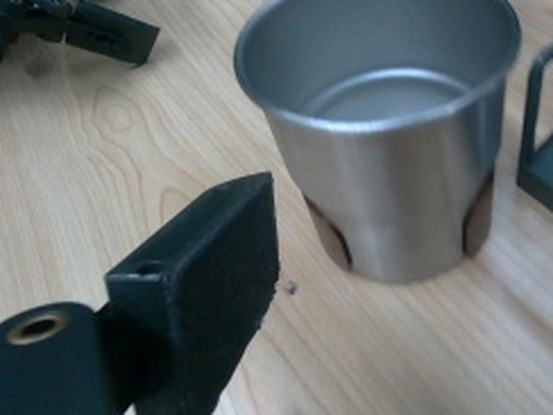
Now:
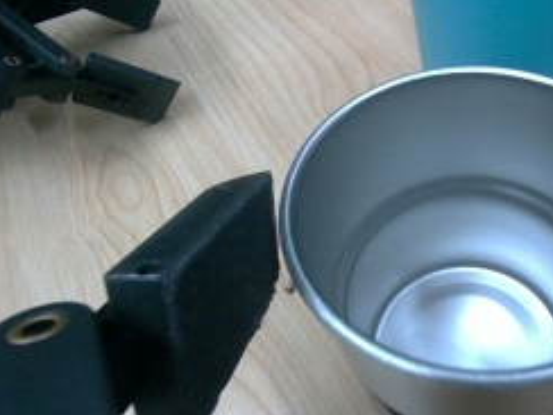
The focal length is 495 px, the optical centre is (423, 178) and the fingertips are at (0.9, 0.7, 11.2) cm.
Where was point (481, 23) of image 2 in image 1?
out of view
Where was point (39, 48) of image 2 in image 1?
out of view
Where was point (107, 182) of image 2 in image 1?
[100, 112]
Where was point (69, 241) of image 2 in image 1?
[70, 157]
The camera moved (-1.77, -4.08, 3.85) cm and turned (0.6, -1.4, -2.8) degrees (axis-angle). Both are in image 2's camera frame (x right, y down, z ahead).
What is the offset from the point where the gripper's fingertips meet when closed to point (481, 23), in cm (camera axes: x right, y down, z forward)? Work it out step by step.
In image 1: out of view, so can't triangulate
Depth ≈ 14.9 cm
Right of the camera = (x - centre x) * depth / focal length = (481 - 423) * 14.9 / 495 = 1.7 cm
Down from the camera = (y - centre y) * depth / focal length = (23 - 178) * 14.9 / 495 = -4.7 cm
Offset = (right, down, depth) - fingertips = (1.7, -4.7, 14.9) - (0.9, 0.7, 11.2) = (0.8, -5.4, 3.7) cm
Between the fingers? no
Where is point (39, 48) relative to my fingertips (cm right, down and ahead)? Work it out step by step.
In image 1: out of view, so can't triangulate
Depth ≈ 19.5 cm
Right of the camera ≈ -15.3 cm
Down from the camera ≈ -5.2 cm
Offset = (right, down, depth) - fingertips = (-15.3, -5.2, 19.5) - (0.9, 0.7, 11.2) = (-16.2, -5.9, 8.3) cm
Between the fingers? no
